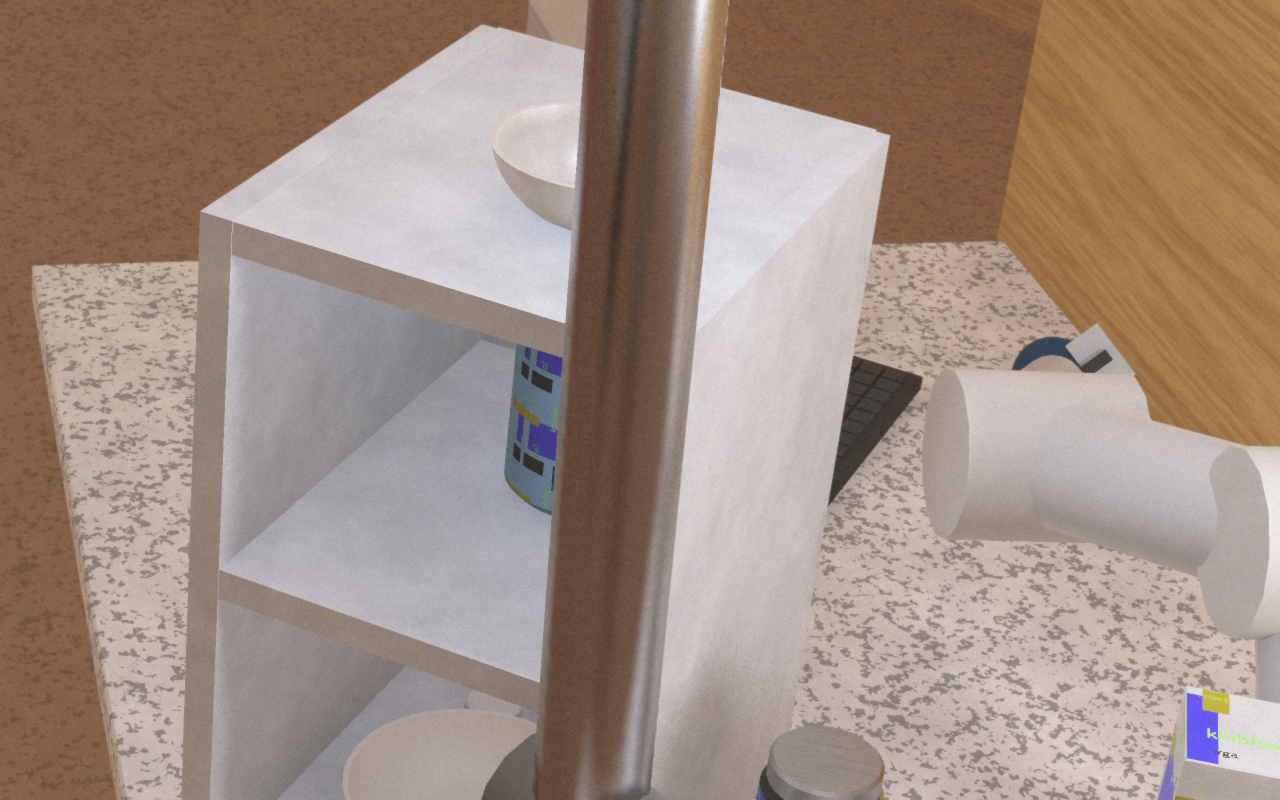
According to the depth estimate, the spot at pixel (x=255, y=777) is 4.9 feet from the camera.
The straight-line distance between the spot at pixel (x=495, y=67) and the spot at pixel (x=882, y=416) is 2.0 feet.
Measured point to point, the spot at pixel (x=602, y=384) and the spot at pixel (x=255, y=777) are 1.6 feet apart.
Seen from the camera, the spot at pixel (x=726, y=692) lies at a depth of 4.8 feet.
